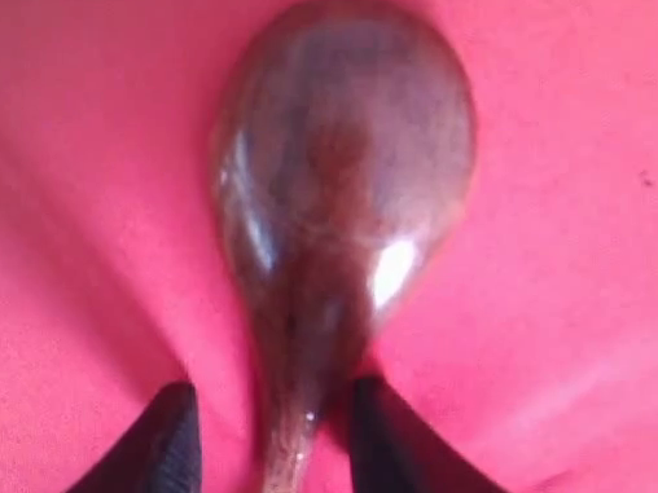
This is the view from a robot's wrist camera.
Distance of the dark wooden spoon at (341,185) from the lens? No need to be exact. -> Maybe 91 mm.
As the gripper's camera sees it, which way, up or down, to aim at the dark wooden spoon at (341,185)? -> In the picture, up.
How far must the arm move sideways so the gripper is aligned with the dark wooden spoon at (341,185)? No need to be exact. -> Roughly 9 mm to the right for the dark wooden spoon at (341,185).
